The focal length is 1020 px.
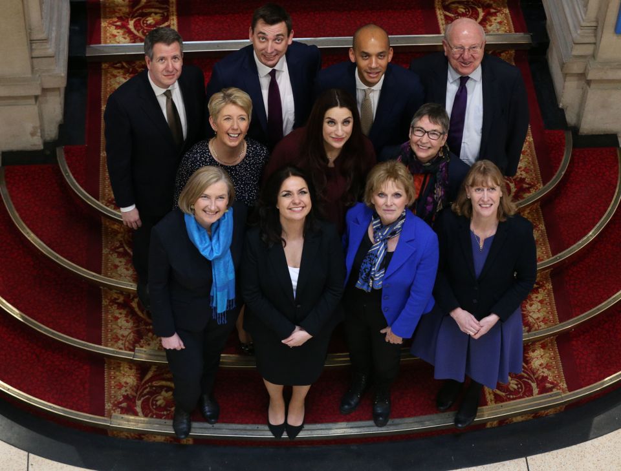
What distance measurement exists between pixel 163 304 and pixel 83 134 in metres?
1.74

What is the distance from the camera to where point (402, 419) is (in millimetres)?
5410

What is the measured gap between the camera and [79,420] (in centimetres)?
534

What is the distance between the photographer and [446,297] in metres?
4.82

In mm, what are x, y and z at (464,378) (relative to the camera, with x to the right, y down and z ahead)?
(816, 756, 5406)

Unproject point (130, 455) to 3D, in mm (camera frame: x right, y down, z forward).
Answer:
(-945, 1161, 5379)

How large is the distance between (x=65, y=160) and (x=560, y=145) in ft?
9.58

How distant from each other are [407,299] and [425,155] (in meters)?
0.68

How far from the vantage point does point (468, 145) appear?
5.07 m

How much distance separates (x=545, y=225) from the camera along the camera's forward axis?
19.3 feet

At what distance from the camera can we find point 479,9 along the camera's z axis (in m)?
6.55

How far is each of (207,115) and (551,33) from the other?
2.50 meters

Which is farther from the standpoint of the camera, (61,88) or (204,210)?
(61,88)

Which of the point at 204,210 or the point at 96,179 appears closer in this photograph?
the point at 204,210

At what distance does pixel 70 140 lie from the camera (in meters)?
5.99

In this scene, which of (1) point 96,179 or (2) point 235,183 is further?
(1) point 96,179

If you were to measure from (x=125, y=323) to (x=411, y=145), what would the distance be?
1959 mm

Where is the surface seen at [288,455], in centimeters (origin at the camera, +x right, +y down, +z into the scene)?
(-11, 117, 540)

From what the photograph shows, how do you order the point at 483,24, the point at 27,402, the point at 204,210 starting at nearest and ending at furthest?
the point at 204,210
the point at 27,402
the point at 483,24

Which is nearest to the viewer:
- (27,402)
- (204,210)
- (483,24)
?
(204,210)

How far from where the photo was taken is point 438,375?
16.6 ft

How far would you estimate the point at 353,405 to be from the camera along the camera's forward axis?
17.7ft

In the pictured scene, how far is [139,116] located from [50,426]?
1.79 m
